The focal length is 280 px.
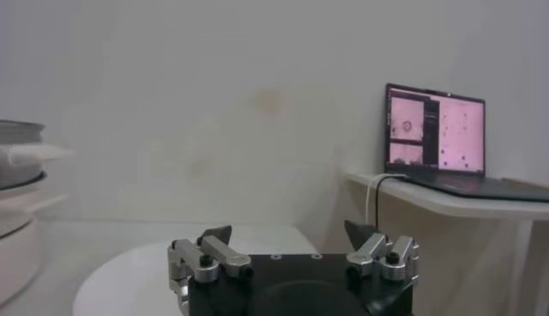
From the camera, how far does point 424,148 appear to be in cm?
80.8

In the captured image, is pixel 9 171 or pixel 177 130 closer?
pixel 9 171

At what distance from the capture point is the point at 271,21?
705 mm

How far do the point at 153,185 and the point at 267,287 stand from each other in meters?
0.60

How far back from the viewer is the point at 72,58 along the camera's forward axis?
0.61 meters

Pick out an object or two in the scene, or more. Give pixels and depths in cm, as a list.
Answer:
- laptop (433, 129): 82.3 cm

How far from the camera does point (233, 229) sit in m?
0.68

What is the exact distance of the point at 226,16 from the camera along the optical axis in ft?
2.22

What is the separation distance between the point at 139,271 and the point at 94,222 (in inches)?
11.00

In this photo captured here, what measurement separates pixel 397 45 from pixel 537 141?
0.64 m

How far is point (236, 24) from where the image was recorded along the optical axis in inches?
26.94

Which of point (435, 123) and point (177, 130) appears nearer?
point (177, 130)

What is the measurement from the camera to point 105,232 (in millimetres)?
590

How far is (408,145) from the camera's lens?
2.611ft

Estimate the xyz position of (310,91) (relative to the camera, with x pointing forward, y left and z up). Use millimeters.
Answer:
(746, -91, 189)

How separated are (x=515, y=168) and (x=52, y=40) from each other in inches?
53.91

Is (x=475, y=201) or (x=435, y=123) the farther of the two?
(x=435, y=123)

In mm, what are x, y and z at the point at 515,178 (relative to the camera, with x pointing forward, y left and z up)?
(943, -805, -50)
